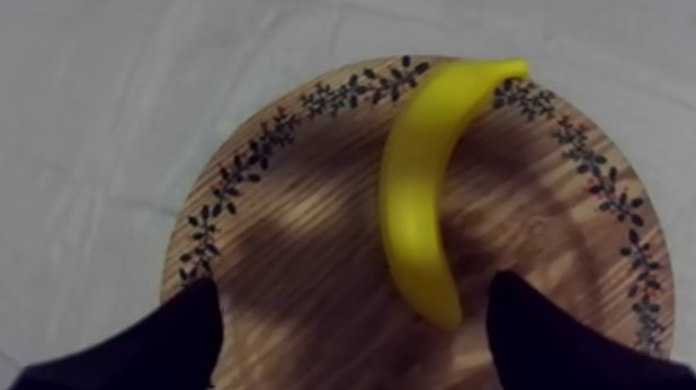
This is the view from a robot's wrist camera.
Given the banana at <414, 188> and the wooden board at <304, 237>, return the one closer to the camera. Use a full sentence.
Between the banana at <414, 188> and the wooden board at <304, 237>, the one more in the foreground is the banana.
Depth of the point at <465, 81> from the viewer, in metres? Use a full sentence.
The point at <465, 81> has a depth from the camera of 0.230 m.
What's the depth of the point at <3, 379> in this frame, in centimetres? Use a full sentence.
The z-distance from the camera to the point at <3, 379> is 29.7 cm.
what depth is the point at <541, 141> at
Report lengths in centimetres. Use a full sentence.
The point at <541, 141> appears at a camera distance of 24.6 cm.
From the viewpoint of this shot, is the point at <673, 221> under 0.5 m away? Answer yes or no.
Yes
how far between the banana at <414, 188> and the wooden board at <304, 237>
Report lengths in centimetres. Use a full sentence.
distance from the banana at <414, 188> to the wooden board at <304, 237> is roughly 7.6 cm
